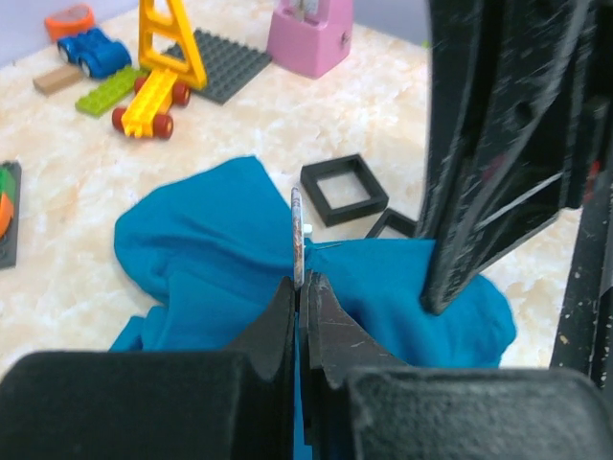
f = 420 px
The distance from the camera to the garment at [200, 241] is 36.0 cm.
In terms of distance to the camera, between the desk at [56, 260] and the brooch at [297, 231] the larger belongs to the desk.
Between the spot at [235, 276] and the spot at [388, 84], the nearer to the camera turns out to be the spot at [235, 276].
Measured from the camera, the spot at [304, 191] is 44.0 cm away.
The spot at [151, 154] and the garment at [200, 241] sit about 15.3 cm from each other.
